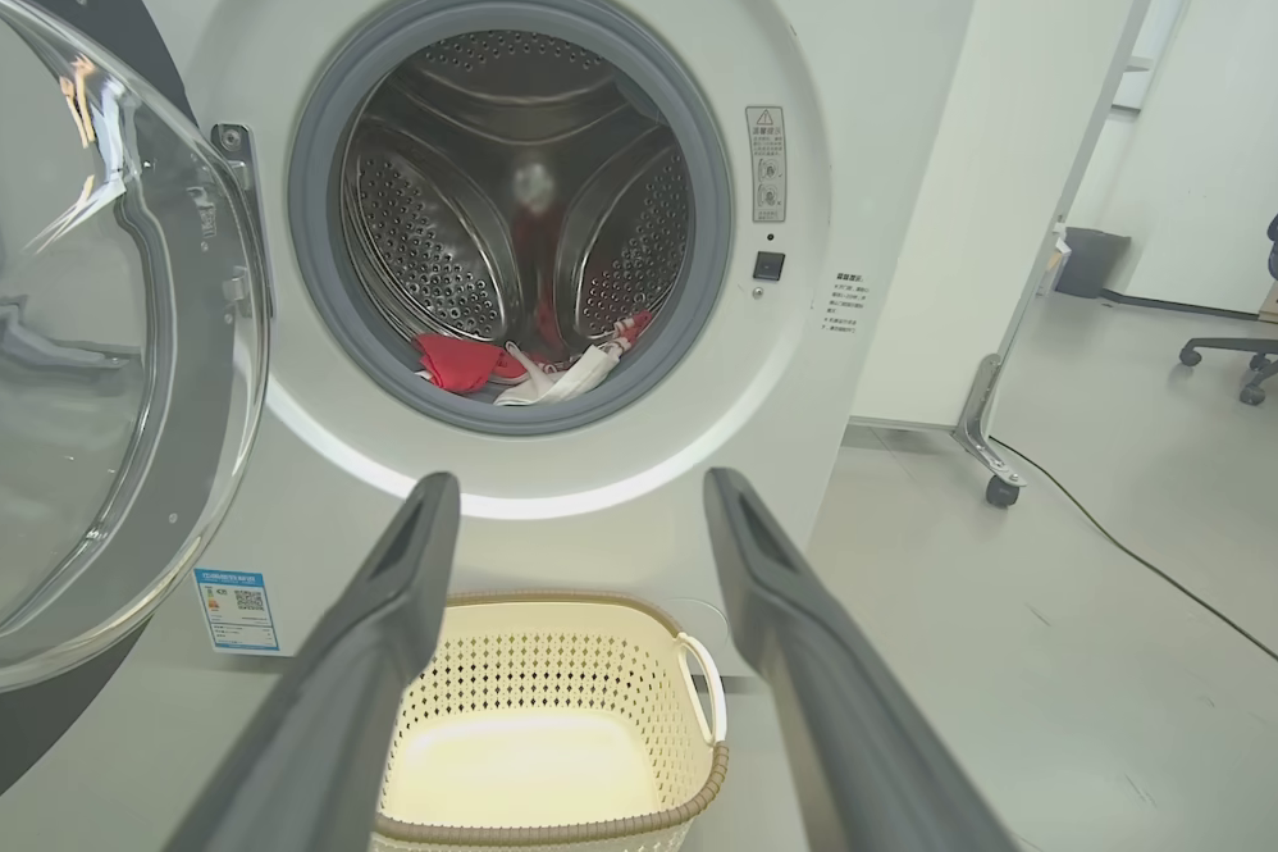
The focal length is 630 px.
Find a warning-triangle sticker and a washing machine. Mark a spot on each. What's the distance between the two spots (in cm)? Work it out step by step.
Warning-triangle sticker: at (766, 163), depth ≈ 44.8 cm
Washing machine: at (877, 122), depth ≈ 41.8 cm
Gap in the image plane ≈ 6.9 cm
Depth gap = 44.8 - 41.8 = 3.0 cm
Straight-line distance = √(gap in the image plane² + depth gap²) = √(6.9² + 3.0²) = 7.5 cm
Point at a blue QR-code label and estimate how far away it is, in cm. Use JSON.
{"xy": [236, 610], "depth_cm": 61.4}
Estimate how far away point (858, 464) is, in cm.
119.0
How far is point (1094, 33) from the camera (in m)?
0.911
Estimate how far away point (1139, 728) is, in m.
0.674
